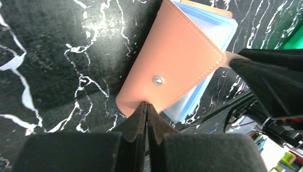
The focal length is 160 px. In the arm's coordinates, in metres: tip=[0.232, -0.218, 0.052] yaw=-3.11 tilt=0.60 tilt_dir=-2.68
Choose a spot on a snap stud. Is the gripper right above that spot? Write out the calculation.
Snap stud: at (158, 80)
Spot straight below the gripper: (128, 85)
Gap right in the picture ≈ 0.012 m
Gap up in the picture ≈ 0.027 m
Picture right, in the arm's axes = (cos(yaw), sin(yaw)) = (cos(-3.11), sin(-3.11)) = (-1.000, -0.032)
Picture up, in the arm's axes = (-sin(yaw), cos(yaw)) = (0.032, -1.000)
Move = gap right * picture right + gap up * picture up = 0.012 * (-1.000, -0.032) + 0.027 * (0.032, -1.000) = (-0.011, -0.027) m
Target = tip + move = (0.232, -0.218) + (-0.011, -0.027) = (0.221, -0.245) m
Length of the move = sqrt((-0.011)^2 + (-0.027)^2) = 0.029 m
Lined up (within 0.02 m)? 0.029 >= 0.02, so no
